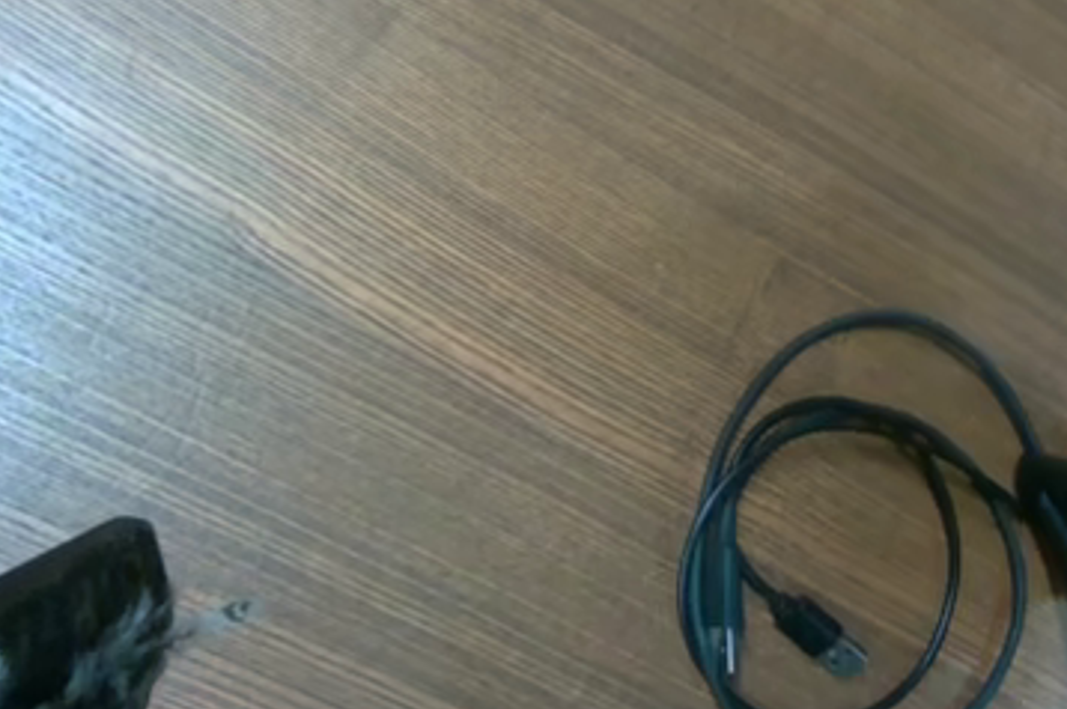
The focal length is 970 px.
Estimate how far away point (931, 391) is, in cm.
36.3
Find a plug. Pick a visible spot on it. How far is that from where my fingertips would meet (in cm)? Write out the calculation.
Where the fingertips would meet: at (632, 579), depth ≈ 9.5 cm
Plug: at (803, 621), depth ≈ 31.8 cm
Ahead = object depth - fingertip depth = 31.8 - 9.5 = 22.3 cm
Right of the fingertips ≈ 5.4 cm
Down from the fingertips ≈ 9.3 cm
Total distance = √(ahead² + right² + down²) = √(22.3² + 5.4² + 9.3²) = 24.8 cm
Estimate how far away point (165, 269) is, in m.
0.291
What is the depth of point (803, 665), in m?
0.314
